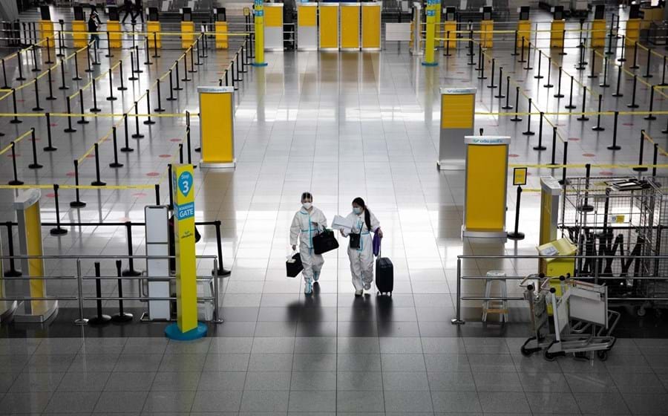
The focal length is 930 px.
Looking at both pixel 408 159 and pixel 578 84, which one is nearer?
pixel 408 159

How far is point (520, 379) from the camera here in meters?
8.80

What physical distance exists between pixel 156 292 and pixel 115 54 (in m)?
22.5

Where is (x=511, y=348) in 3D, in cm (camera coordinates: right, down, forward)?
(181, 143, 948)

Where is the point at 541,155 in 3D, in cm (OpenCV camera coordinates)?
(393, -99, 1755)

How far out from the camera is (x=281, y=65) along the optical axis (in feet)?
94.9

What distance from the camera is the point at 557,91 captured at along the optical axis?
2412 cm

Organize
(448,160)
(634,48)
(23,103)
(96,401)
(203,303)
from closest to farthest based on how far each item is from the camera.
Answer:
(96,401)
(203,303)
(448,160)
(23,103)
(634,48)

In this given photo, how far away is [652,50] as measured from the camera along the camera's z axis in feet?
97.3

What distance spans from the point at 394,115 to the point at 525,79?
6.46m

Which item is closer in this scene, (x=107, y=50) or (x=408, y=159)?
(x=408, y=159)

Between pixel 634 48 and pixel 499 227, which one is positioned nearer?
pixel 499 227

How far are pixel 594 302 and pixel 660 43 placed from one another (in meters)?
26.2

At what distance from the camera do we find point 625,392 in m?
8.55

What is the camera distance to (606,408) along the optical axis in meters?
8.25

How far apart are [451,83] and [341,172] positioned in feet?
32.7

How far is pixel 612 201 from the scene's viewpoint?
44.5 feet

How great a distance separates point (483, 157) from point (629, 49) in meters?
20.7

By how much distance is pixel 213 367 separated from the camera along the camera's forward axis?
9.05m

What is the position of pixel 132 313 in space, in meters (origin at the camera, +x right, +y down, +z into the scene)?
(-2.27, 1.18, 10.43)

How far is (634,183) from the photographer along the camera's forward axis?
10.5 meters

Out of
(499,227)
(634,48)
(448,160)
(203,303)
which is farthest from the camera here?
(634,48)

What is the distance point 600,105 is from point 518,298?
10602mm
